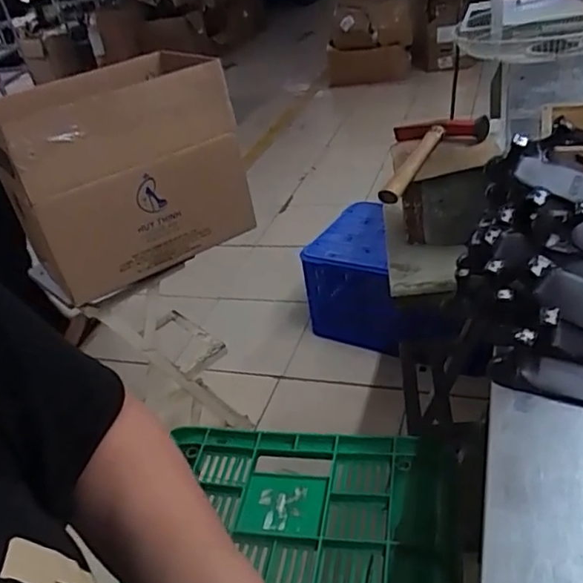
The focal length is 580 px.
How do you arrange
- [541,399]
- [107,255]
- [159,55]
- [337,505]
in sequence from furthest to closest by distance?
1. [159,55]
2. [107,255]
3. [337,505]
4. [541,399]

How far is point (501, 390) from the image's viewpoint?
1.655 ft

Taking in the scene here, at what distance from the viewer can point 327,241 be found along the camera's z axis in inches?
74.98

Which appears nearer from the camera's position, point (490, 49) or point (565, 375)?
point (565, 375)

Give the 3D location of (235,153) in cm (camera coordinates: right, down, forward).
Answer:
(-12.3, -30.2, 126.8)

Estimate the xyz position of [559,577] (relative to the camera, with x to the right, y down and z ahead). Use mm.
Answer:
(170, 181, 363)

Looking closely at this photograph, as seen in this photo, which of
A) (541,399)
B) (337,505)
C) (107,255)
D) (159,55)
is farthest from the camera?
(159,55)

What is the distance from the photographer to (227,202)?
1.294 meters

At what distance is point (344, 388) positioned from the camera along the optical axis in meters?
1.756

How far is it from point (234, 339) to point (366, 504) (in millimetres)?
1378

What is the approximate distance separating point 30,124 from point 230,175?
412 mm

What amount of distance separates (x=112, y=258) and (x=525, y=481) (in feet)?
3.150

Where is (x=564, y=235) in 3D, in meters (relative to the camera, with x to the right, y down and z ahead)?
(0.254, -0.052, 0.542)

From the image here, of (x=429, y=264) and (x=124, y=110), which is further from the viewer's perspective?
(x=124, y=110)

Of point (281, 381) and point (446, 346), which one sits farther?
point (281, 381)

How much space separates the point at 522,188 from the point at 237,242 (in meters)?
2.199

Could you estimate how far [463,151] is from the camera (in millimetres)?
883

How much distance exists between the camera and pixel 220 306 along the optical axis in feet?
7.331

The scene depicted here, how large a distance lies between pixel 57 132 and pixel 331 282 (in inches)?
39.48

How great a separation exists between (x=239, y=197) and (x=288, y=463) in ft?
2.317

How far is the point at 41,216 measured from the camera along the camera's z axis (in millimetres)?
1119

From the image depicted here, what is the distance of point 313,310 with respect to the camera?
1.970 m

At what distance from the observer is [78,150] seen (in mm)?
1098
